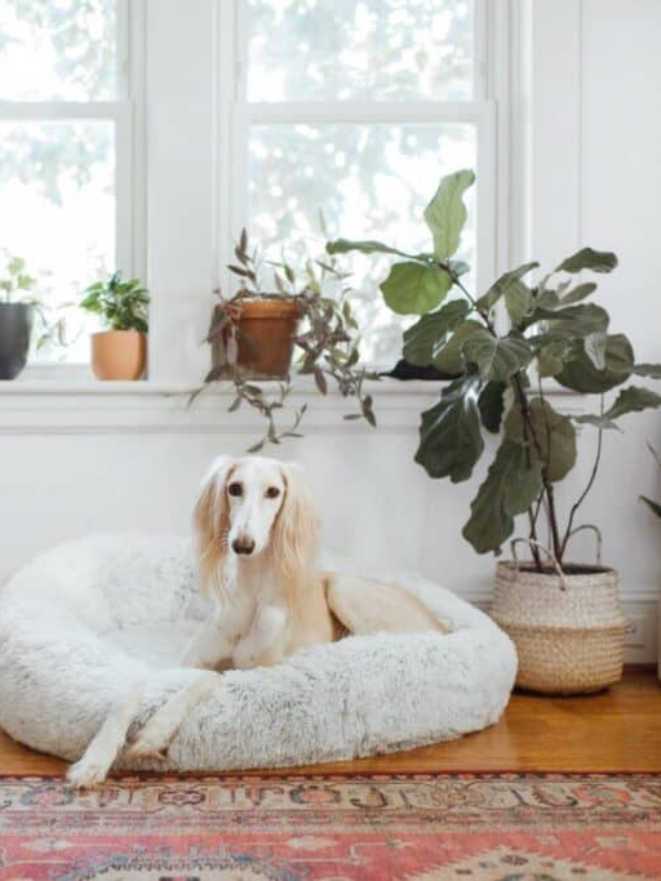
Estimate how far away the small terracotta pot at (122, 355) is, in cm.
305.5
